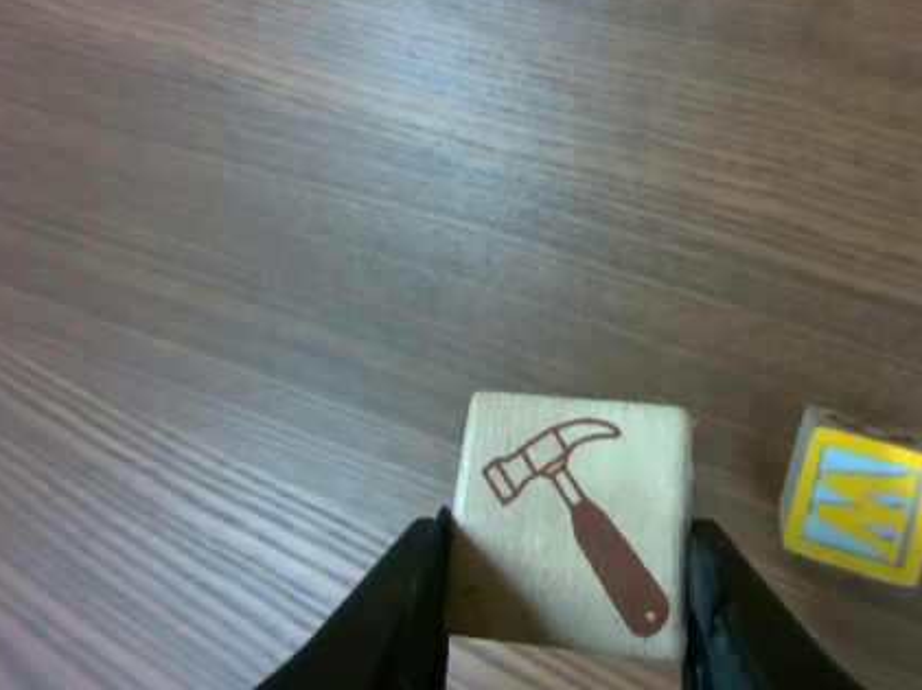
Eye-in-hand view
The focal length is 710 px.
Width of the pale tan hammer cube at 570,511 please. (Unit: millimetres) About 29mm
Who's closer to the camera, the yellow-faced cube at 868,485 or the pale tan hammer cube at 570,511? The pale tan hammer cube
